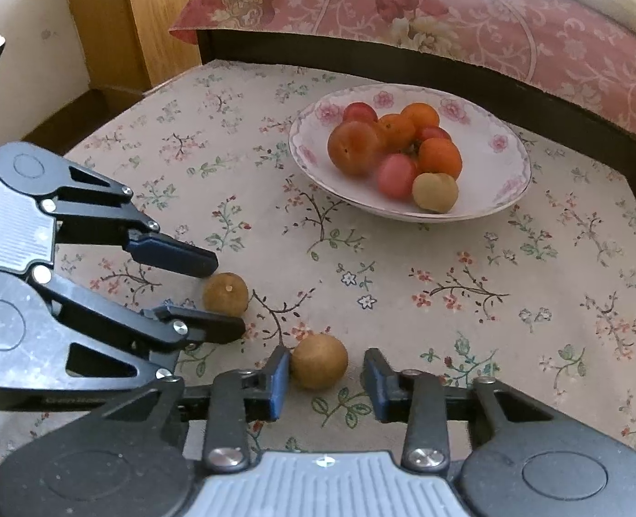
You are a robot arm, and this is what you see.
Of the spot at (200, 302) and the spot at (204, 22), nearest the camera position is the spot at (200, 302).
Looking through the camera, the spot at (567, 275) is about 168 mm away.
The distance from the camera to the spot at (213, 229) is 207 mm.
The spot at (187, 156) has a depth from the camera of 258 mm.
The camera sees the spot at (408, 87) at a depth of 258 mm.
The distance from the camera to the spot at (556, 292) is 162 mm.
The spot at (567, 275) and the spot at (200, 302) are 216 mm apart.
